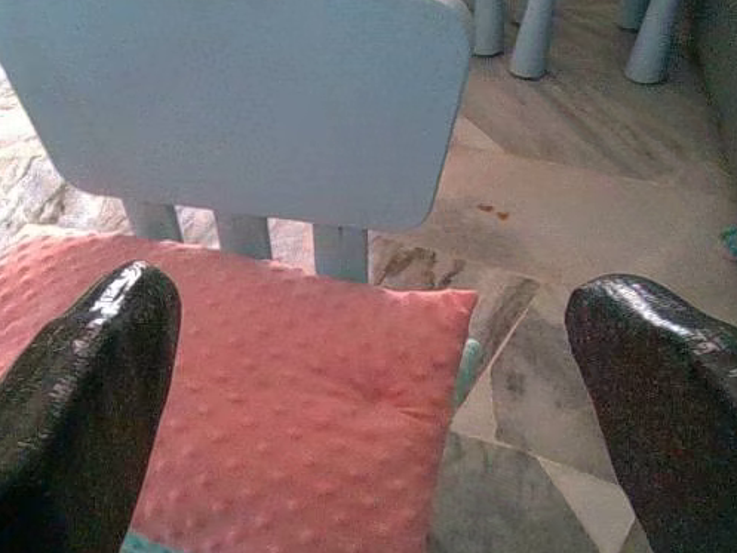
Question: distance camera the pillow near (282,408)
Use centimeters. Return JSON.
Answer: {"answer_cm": 38.7}

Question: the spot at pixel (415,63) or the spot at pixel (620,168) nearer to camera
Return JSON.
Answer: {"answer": "spot at pixel (415,63)"}

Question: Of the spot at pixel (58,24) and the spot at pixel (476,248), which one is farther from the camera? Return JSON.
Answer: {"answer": "spot at pixel (476,248)"}

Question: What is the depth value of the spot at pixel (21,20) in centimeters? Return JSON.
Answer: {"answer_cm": 41.6}

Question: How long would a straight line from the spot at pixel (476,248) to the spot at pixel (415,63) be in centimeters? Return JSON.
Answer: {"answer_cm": 72.9}

